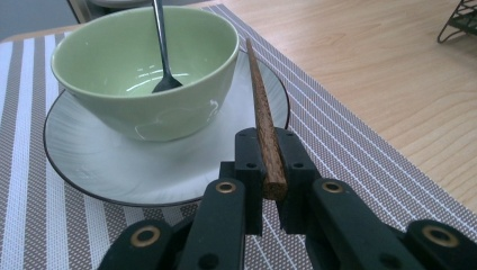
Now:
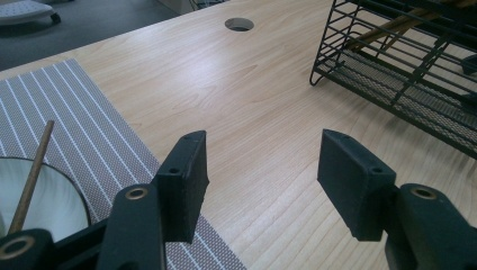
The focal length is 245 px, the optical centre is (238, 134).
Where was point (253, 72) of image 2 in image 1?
[379, 28]
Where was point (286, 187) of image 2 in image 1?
[423, 106]
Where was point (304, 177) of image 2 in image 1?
[440, 103]
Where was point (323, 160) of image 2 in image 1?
on the gripper
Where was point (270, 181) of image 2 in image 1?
[407, 100]
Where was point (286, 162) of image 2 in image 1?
[420, 91]
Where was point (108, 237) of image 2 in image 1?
on the gripper
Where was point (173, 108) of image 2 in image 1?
[311, 43]
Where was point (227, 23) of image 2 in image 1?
out of view
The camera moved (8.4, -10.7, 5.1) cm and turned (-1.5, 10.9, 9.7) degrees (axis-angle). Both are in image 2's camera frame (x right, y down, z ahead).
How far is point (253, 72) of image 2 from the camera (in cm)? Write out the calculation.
In image 1: (379, 28)
Lens distortion: small
Without the rotation = (379, 28) rotated by (1.5, -10.9, -9.7) degrees = (306, 12)
Disparity in y = 12 − 72 = -60 px
Pixels from centre = 12 − 134 = -122 px
Depth = (focal length × move down − pixels from centre × move ahead) / disparity = (245 × (-10.7) − (-122) × 5.1) / (-60) = (-2621.5 − (-622.2)) / (-60) = -1999.3 / (-60) = 33.3 cm
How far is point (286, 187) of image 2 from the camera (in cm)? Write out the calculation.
In image 1: (423, 106)
Lens distortion: small
Without the rotation = (423, 106) rotated by (1.5, -10.9, -9.7) degrees = (352, 79)
Disparity in y = 79 − 187 = -108 px
Pixels from centre = 79 − 134 = -55 px
Depth = (focal length × move down − pixels from centre × move ahead) / disparity = (245 × (-10.7) − (-55) × 5.1) / (-108) = (-2621.5 − (-280.5)) / (-108) = -2341 / (-108) = 21.7 cm
